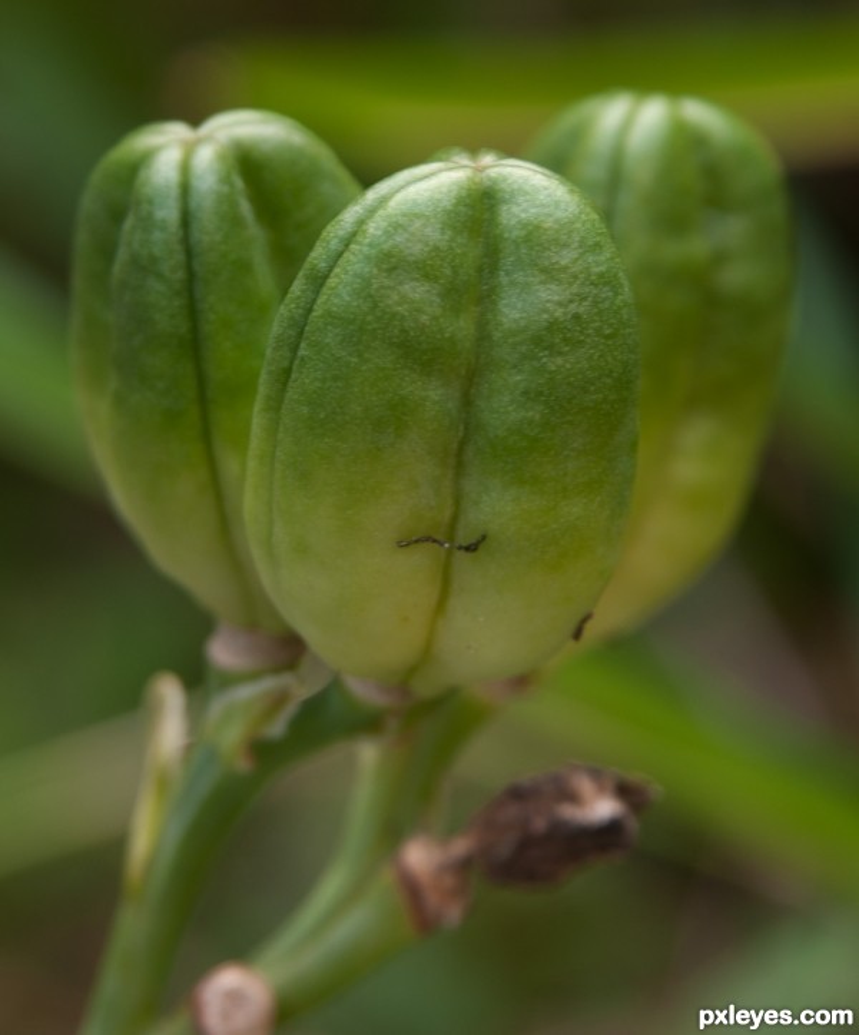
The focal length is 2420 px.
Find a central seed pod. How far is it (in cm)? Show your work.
Position in the image: (448, 427)
Edges: (401, 684), (496, 161)
Size in the image = sqrt((496 - 401)^2 + (684 - 161)^2) = 532 px
Actual size: about 2.2 cm
Distance = focal length * actual size / size in the image = 2420 * 2.2 / 532 = 10.0 cm
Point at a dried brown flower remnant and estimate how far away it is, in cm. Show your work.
Position in the image: (521, 839)
Edges: (404, 893), (647, 785)
Size in the image = sqrt((647 - 404)^2 + (893 - 785)^2) = 266 px
Actual size: about 1.3 cm
Distance = focal length * actual size / size in the image = 2420 * 1.3 / 266 = 11.8 cm
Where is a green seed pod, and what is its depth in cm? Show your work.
Position in the image: (687, 315)
Edges: (679, 100), (692, 577)
Size in the image = sqrt((692 - 679)^2 + (577 - 100)^2) = 477 px
Actual size: about 2.3 cm
Distance = focal length * actual size / size in the image = 2420 * 2.3 / 477 = 11.7 cm
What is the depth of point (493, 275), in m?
0.100
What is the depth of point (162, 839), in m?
0.118
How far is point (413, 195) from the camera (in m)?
0.100
